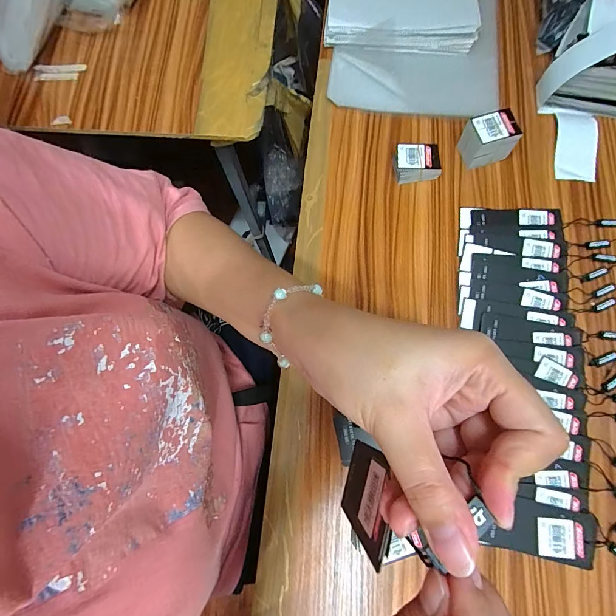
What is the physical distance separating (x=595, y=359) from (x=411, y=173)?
0.297 meters

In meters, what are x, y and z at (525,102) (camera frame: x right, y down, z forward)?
(0.303, -0.286, 0.473)

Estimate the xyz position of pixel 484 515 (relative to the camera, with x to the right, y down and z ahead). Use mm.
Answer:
(63, 74, 121)

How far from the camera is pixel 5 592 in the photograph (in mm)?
131

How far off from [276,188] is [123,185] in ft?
1.497

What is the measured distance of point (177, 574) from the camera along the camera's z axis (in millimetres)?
212

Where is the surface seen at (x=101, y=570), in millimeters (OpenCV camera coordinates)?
(-111, 141, 183)

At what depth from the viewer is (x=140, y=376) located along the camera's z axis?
217mm

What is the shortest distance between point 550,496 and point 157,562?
358mm

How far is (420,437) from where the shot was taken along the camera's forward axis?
12.7cm

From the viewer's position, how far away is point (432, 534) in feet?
0.385

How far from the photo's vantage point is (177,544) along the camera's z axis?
0.718 feet

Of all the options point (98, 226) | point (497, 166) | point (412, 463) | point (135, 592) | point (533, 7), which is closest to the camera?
point (412, 463)

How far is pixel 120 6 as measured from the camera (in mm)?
508

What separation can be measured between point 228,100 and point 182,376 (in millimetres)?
419

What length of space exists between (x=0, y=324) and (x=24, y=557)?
3.99 inches

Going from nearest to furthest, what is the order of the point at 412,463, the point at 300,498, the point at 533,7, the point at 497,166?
the point at 412,463 < the point at 300,498 < the point at 497,166 < the point at 533,7

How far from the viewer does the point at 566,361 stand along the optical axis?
36.9 cm

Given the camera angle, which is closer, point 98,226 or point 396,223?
point 98,226

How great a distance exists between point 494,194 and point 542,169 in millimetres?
76

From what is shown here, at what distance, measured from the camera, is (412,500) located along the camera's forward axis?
0.121 metres

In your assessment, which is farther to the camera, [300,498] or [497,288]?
[497,288]

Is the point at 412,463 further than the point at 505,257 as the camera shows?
No
